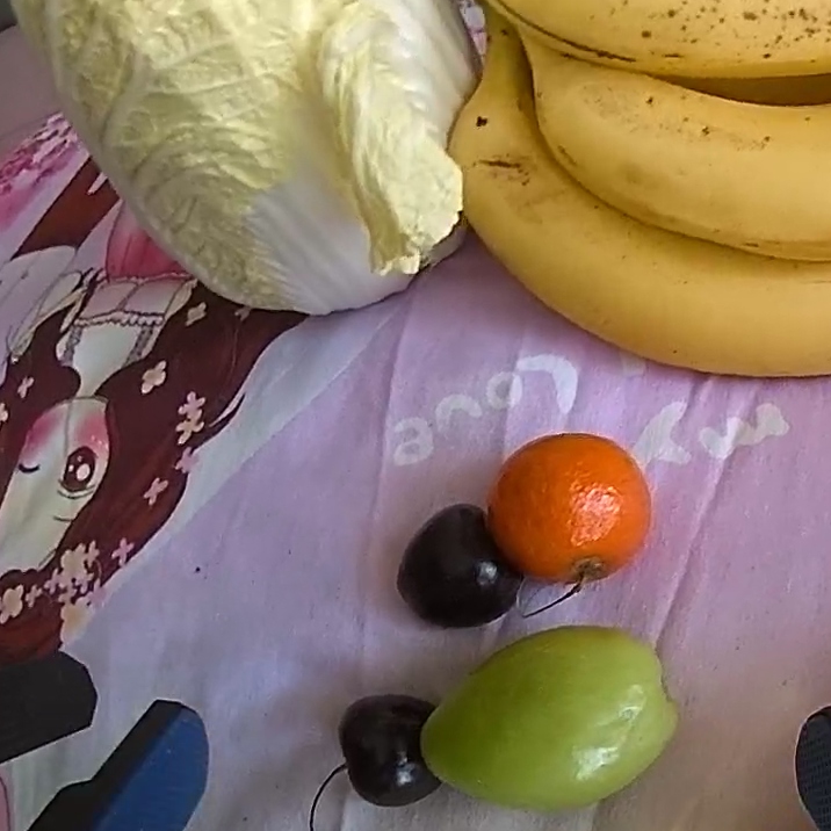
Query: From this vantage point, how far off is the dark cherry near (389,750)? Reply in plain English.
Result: Looking through the camera, the dark cherry near (389,750) is about 15.5 cm away.
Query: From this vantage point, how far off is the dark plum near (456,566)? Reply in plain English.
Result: Looking through the camera, the dark plum near (456,566) is about 16.6 cm away.
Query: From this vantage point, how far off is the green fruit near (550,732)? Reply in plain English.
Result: Looking through the camera, the green fruit near (550,732) is about 13.6 cm away.
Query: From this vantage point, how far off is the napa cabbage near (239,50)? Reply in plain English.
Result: Looking through the camera, the napa cabbage near (239,50) is about 11.6 cm away.
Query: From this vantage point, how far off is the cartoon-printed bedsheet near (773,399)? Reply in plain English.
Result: Looking through the camera, the cartoon-printed bedsheet near (773,399) is about 17.9 cm away.
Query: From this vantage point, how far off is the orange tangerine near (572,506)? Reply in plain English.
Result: Looking through the camera, the orange tangerine near (572,506) is about 15.4 cm away.
